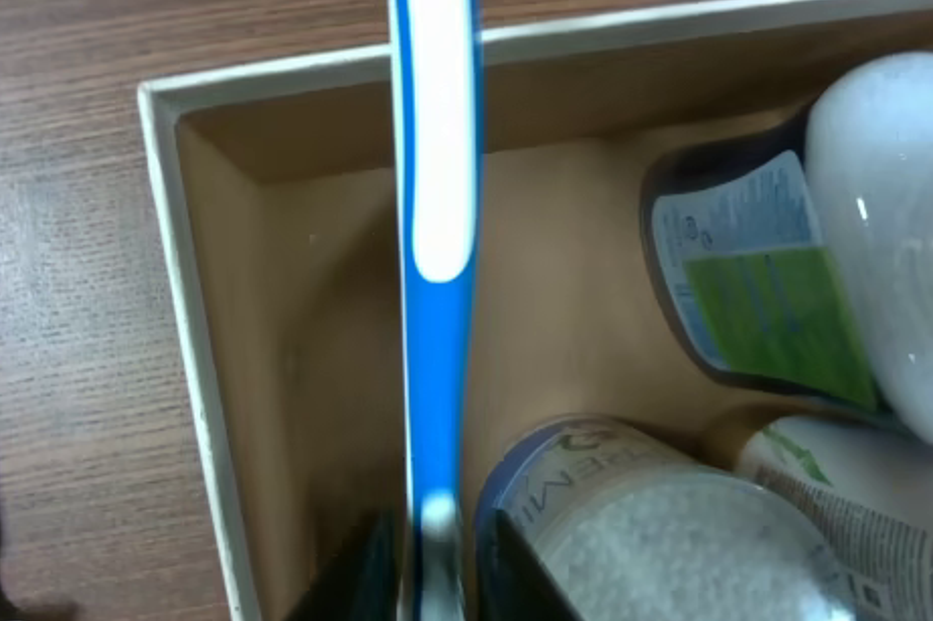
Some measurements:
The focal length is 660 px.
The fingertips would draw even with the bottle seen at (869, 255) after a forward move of 4 cm.
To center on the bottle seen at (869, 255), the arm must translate right.
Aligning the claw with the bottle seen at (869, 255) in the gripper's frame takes 8 cm right and 3 cm up.
